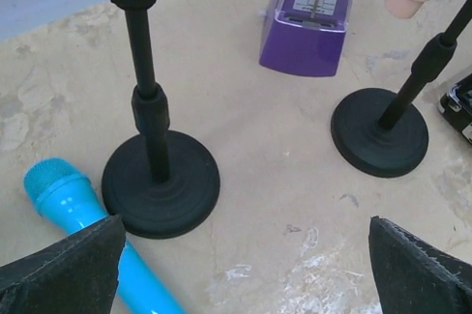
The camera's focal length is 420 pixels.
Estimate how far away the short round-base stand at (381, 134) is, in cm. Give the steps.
Real size: about 10.7 cm
Endpoints: (338, 105), (420, 160)
Apparent size = sqrt((420 - 338)^2 + (160 - 105)^2) = 99 px
Distance = focal length * real size / apparent size = 420 * 10.7 / 99 = 45.4 cm
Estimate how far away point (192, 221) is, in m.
0.38
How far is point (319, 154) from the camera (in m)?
0.45
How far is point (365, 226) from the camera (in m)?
0.41
